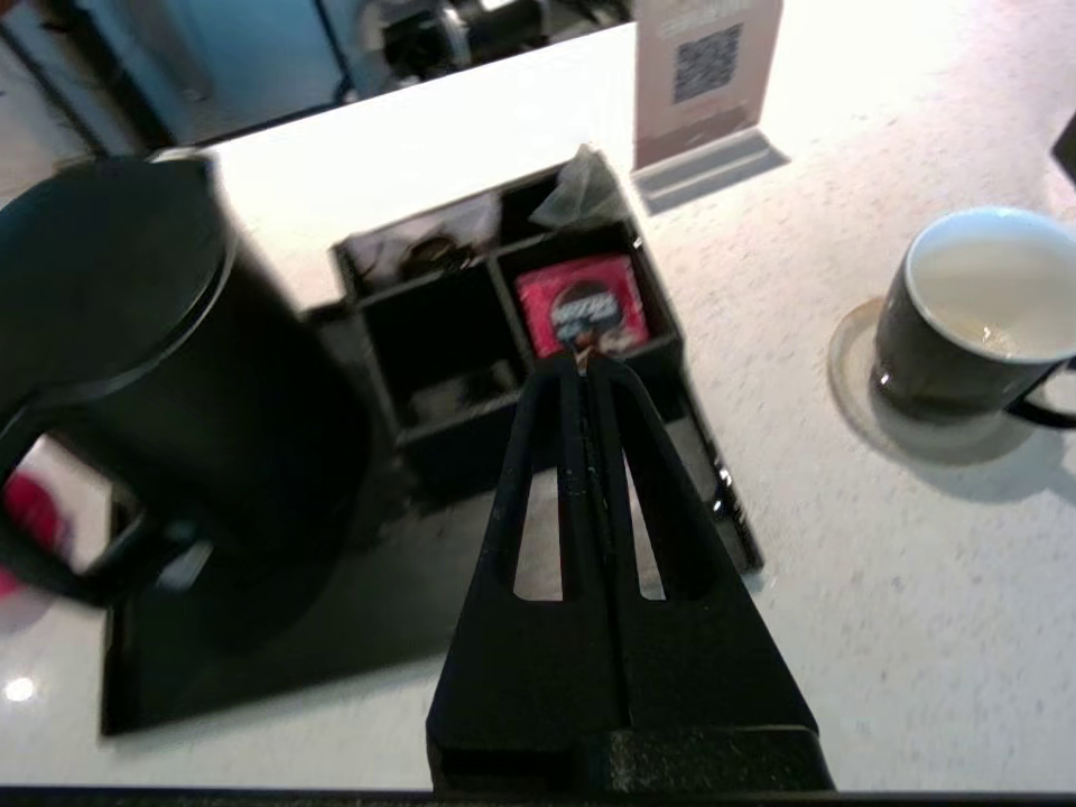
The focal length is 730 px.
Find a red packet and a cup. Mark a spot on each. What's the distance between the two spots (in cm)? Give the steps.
Red packet: at (580, 298), depth ≈ 41.5 cm
Cup: at (998, 312), depth ≈ 38.6 cm
Offset across the image ≈ 22.0 cm
Depth offset = 41.5 - 38.6 = 2.9 cm
Straight-line distance = √(offset across the image² + depth offset²) = √(22.0² + 2.9²) = 22.2 cm
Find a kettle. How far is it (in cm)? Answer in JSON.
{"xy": [146, 356], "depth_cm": 27.0}
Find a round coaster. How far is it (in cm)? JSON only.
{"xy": [983, 438], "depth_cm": 40.9}
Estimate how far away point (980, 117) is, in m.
0.51
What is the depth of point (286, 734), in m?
0.38
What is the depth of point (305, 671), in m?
0.39
